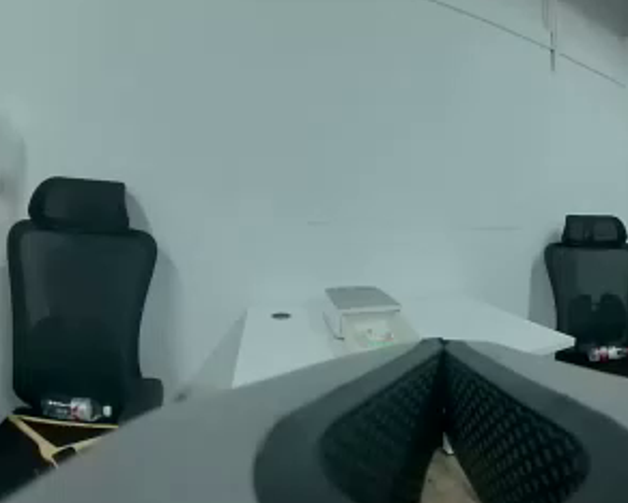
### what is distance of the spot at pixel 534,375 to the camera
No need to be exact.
Roughly 7 cm.

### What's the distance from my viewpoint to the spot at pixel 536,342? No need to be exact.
The camera is 80 cm from the spot at pixel 536,342.

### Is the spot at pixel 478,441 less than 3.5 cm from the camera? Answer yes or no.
No

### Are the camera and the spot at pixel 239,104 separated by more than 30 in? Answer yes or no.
Yes

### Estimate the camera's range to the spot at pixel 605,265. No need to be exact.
The spot at pixel 605,265 sits about 119 cm away.

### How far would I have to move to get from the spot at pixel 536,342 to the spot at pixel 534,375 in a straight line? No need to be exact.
That's roughly 95 cm.

